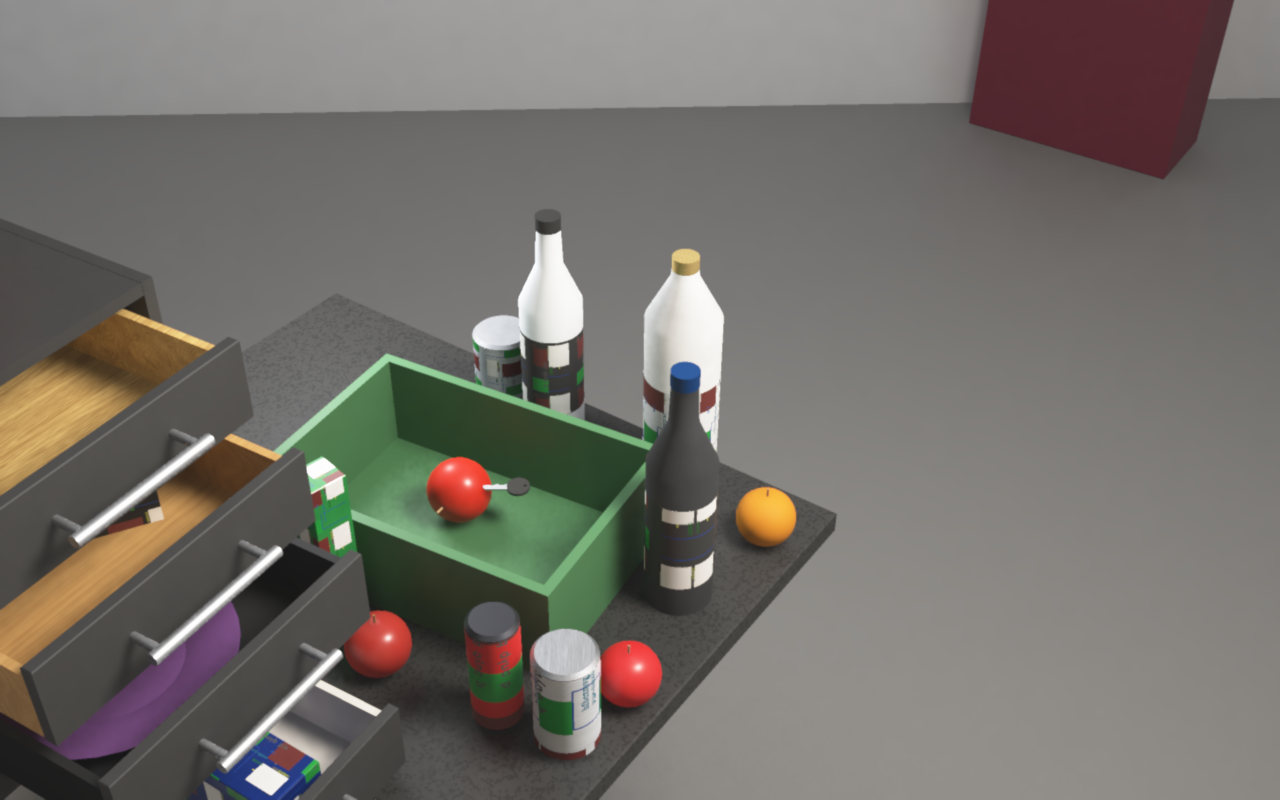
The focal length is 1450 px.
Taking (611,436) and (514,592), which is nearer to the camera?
(514,592)

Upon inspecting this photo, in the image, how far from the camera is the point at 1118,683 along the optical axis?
261.1 centimetres

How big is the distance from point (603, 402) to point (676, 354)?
65.70 inches

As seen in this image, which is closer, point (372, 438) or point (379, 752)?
point (379, 752)

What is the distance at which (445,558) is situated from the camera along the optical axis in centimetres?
147.0

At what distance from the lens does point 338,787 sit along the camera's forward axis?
4.256 feet

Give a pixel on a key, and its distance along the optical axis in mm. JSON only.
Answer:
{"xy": [512, 487], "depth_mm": 1643}

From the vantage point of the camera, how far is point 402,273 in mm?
3676

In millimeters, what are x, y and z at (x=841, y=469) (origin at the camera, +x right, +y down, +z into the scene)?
(427, 147, 3079)

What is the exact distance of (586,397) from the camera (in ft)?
10.732

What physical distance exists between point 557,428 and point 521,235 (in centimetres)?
223.2

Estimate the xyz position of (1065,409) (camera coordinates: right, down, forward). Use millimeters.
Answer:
(953, 21, 3253)

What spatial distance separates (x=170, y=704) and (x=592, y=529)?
0.472 meters

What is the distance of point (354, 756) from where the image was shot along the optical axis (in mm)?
1305

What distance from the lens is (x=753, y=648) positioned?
105.12 inches

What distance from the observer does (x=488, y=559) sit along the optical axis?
1.633m

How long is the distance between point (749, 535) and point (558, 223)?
0.414 m

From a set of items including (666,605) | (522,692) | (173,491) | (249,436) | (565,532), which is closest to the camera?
(173,491)
